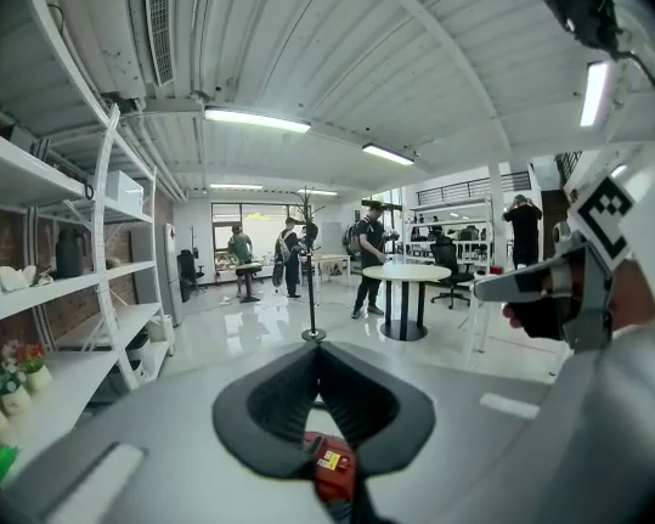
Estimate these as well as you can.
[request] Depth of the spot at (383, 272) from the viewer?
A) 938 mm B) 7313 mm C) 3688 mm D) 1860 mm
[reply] D)
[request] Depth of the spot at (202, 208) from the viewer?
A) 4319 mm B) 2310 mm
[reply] A)
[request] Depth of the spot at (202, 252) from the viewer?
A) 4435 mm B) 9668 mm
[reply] A)
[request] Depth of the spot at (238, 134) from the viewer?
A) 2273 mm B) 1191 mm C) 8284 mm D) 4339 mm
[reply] A)
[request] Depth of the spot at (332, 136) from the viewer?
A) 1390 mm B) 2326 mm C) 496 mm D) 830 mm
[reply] B)
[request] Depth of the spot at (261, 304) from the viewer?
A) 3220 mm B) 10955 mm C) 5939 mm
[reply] A)
